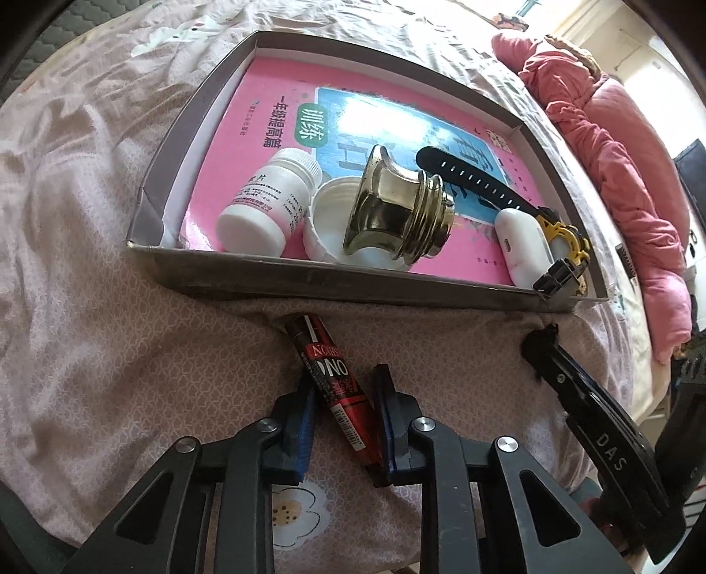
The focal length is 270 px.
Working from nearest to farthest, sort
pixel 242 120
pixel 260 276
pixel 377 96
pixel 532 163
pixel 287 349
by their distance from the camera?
pixel 260 276 → pixel 287 349 → pixel 242 120 → pixel 377 96 → pixel 532 163

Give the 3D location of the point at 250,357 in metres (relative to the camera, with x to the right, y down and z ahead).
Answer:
(-0.036, 0.020, 0.096)

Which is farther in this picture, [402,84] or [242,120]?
[402,84]

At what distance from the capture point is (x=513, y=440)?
2.58 inches

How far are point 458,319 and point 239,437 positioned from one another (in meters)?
0.115

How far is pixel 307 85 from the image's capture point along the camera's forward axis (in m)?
0.157

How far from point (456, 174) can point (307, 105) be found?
0.361 feet

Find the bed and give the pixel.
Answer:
(110,353)

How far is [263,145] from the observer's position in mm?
125

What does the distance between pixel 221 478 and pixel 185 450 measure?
14 millimetres

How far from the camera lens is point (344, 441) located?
0.099 m

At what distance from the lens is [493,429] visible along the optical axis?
0.409 feet

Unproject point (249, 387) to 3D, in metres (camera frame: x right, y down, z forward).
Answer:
(-0.036, 0.031, 0.093)

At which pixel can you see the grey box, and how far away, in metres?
(353,278), 0.088 metres

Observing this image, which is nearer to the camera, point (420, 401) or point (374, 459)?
point (374, 459)

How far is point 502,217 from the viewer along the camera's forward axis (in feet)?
0.489

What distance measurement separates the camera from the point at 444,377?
0.125 meters

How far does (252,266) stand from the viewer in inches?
2.99

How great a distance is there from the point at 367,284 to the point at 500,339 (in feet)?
0.335
